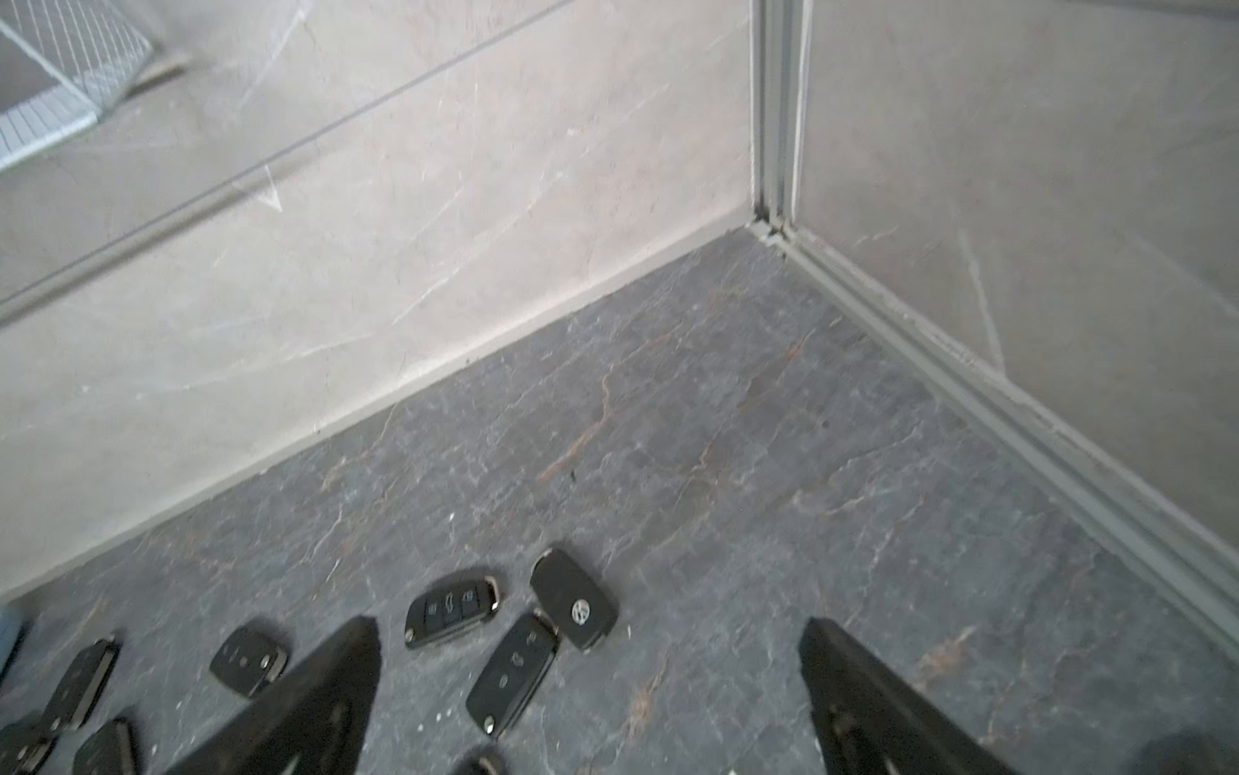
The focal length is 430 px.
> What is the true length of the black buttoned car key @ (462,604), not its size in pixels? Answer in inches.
I make the black buttoned car key @ (462,604) about 2.6 inches.
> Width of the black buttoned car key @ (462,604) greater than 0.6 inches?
Yes.
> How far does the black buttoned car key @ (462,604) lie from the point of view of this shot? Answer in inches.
Depth: 11.9 inches.
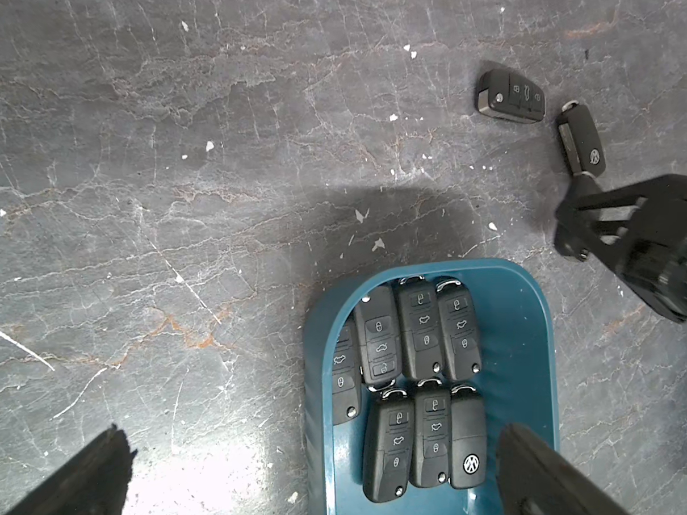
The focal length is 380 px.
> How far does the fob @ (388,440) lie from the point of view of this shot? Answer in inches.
Depth: 10.0 inches.
